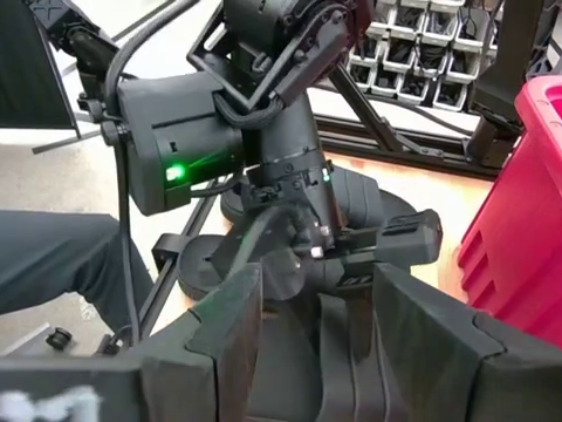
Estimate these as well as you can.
Query: Distance of point (431, 304) from the lens?
Result: 7.7 cm
Query: Figure out whether point (529, 52) or point (425, 204) is nearer the camera.
Result: point (529, 52)
Query: Not the pixel distance, the real one: how far is point (502, 202) from point (2, 142)?
Result: 220.7 cm
Query: What's the depth of point (502, 202) in this frame?
Result: 37.0 cm
Query: Point (158, 284) is how far from the camera?
Result: 39.7 cm
Query: Distance of point (2, 142) from the lens?
Result: 186.0 cm
Query: Report the depth value at point (514, 88).
Result: 44.3 cm
